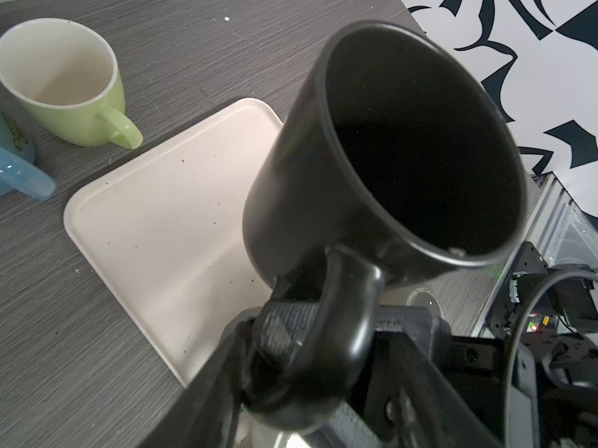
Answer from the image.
1. If the green mug were pushed to the left in the image, would it end up nearer the photo's centre?
[A] no
[B] yes
[A] no
2. Would the green mug mostly fit inside a crop of the image's left half?
[A] yes
[B] no
[A] yes
